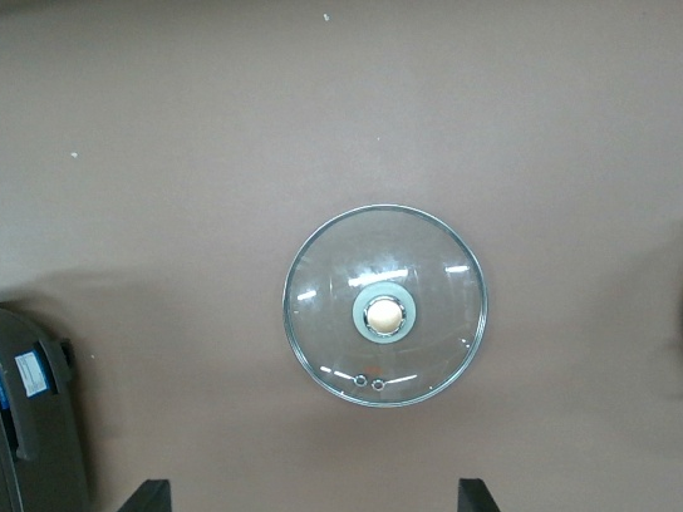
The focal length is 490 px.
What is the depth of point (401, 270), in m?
0.572
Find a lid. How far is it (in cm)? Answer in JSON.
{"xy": [386, 295], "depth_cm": 53.0}
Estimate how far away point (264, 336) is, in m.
0.590
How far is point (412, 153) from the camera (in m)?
0.556
